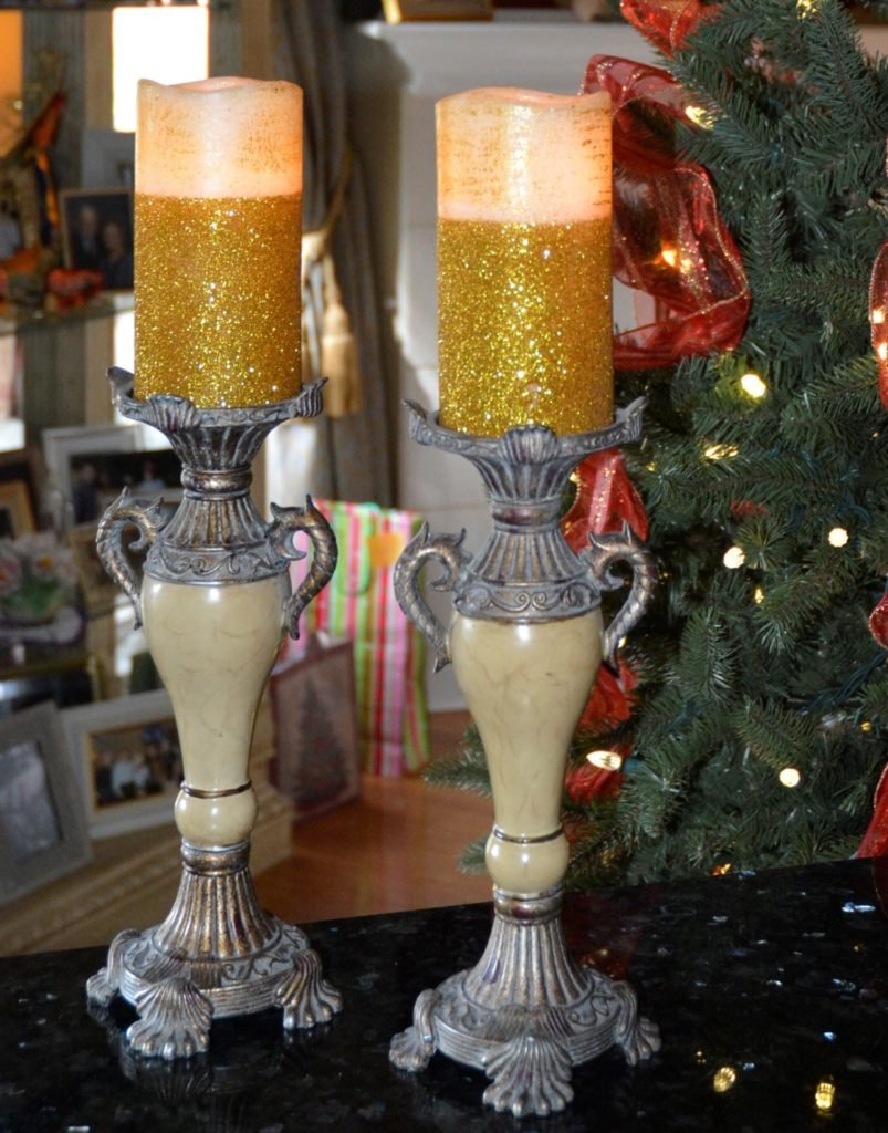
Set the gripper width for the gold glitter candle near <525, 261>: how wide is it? 0.08m
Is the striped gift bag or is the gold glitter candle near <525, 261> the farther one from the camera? the striped gift bag
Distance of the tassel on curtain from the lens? 2.69m
